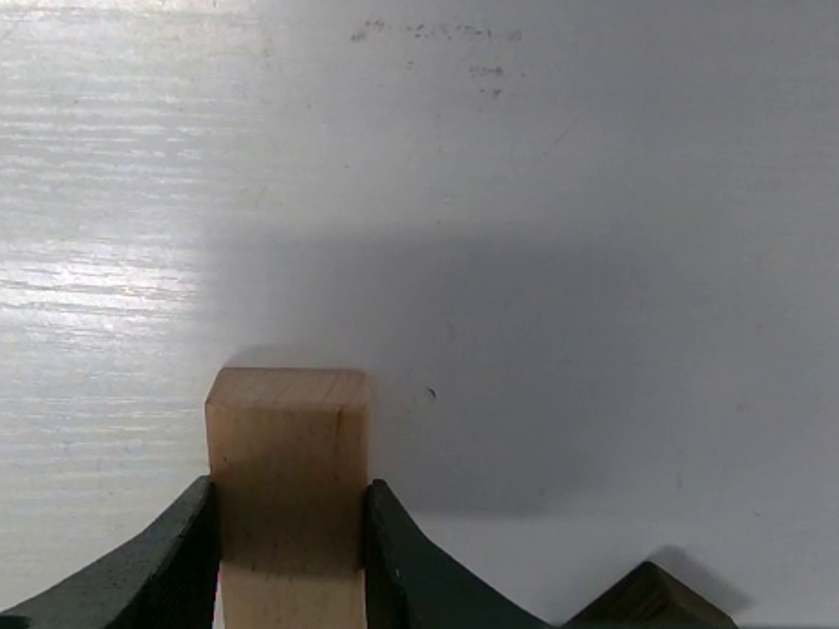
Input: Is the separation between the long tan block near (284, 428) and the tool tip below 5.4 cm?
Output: yep
